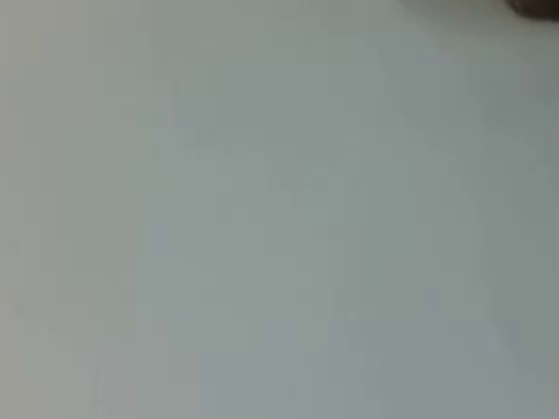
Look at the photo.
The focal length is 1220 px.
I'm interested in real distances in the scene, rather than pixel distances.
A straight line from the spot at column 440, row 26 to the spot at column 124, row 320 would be 0.226 m long.
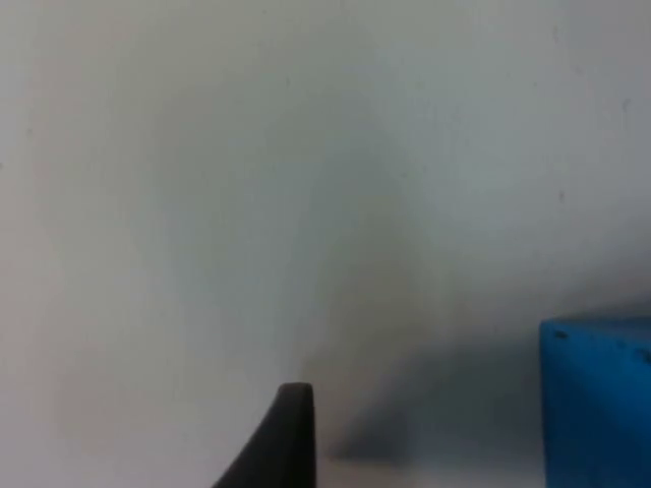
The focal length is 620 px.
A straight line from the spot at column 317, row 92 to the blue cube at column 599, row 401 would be 0.079 m long.
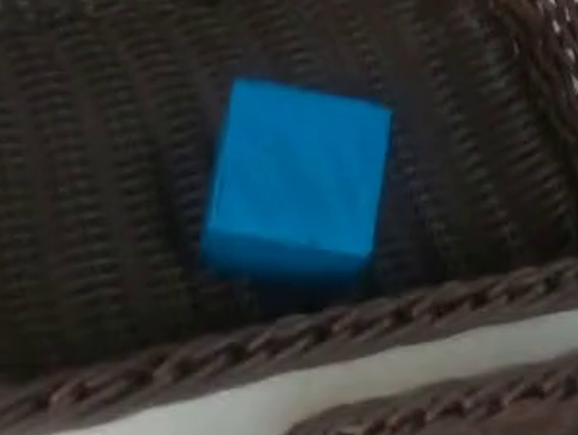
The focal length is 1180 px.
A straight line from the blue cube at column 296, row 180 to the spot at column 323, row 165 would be 0.010 m long.
